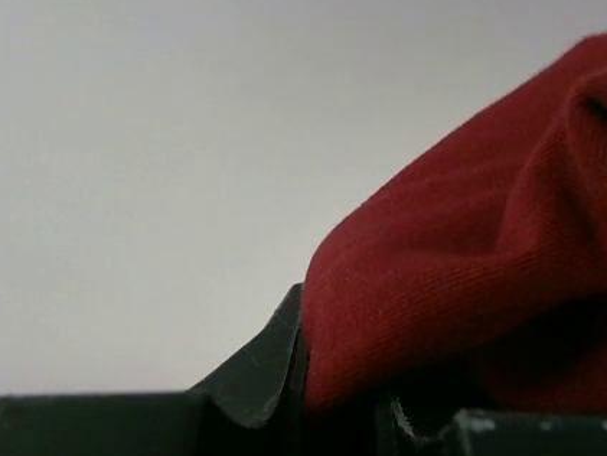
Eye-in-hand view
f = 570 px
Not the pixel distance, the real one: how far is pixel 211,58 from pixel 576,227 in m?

about 0.289 m

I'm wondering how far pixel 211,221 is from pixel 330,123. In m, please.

about 0.131 m

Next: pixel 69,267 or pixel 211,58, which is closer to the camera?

pixel 211,58

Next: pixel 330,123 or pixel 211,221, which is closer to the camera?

pixel 330,123

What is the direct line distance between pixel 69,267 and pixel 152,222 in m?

about 0.103 m

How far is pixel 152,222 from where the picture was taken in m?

about 0.440 m

